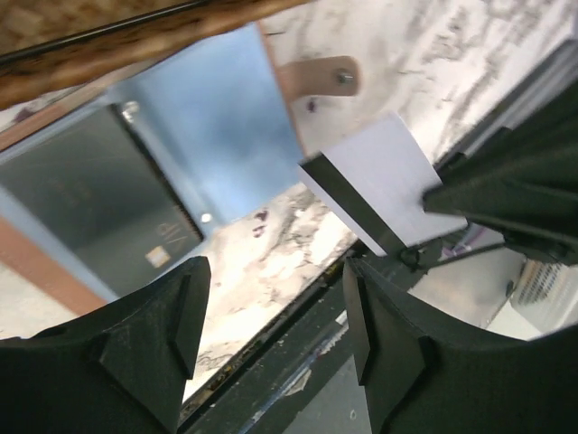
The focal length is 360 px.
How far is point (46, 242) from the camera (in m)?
0.151
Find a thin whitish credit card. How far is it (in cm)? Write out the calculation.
Position in the image: (372, 178)
Edge pixels: (342, 219), (430, 165)
Size in pixels = √((430 - 342)² + (219 - 165)²) = 103 px
Real size ≈ 5.2 cm
Depth = focal length · real size / size in pixels = 360 · 5.2 / 103 = 18.2 cm
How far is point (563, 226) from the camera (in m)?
0.161
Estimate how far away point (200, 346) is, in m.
0.250
